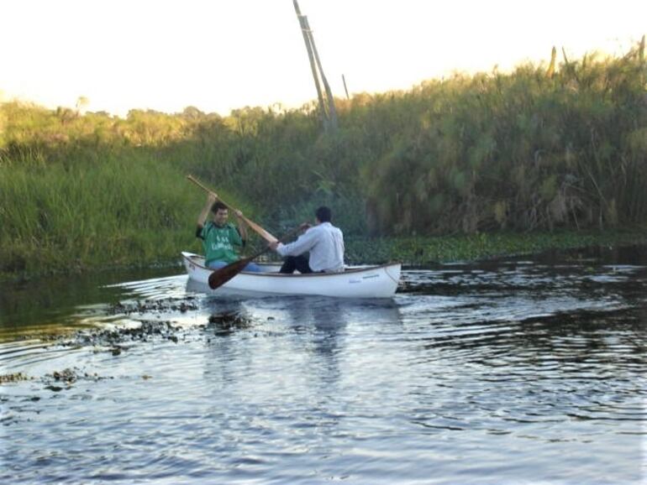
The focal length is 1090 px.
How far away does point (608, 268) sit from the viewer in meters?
18.5

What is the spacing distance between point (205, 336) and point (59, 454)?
17.5ft

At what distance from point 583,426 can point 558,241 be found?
1533 cm

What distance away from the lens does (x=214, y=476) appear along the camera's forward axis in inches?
290

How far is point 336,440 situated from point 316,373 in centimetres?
254

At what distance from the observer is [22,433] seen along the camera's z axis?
8664 mm

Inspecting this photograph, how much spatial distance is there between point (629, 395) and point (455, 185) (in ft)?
51.3

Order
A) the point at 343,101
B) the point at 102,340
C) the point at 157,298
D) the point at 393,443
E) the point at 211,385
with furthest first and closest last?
the point at 343,101, the point at 157,298, the point at 102,340, the point at 211,385, the point at 393,443

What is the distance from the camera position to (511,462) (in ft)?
24.1

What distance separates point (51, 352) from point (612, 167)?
49.9ft

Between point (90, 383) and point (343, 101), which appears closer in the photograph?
point (90, 383)

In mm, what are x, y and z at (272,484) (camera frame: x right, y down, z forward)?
(-333, 1586, 7121)

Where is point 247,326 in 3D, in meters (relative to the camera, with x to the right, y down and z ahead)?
(-0.98, 1.09, 14.09)

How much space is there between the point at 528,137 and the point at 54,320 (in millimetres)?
13139

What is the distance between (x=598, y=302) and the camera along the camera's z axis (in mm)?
14781

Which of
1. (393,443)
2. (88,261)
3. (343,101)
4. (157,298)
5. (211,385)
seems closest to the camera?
(393,443)

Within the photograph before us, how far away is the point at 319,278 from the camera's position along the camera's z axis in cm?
1625

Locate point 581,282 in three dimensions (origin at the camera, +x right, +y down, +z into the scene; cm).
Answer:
(402, 62, 1698)

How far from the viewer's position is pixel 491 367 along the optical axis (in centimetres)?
1048

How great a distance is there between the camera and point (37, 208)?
23.5 metres

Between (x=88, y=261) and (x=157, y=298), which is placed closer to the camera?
(x=157, y=298)

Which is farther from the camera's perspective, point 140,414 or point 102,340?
point 102,340

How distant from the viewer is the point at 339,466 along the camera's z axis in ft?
24.5
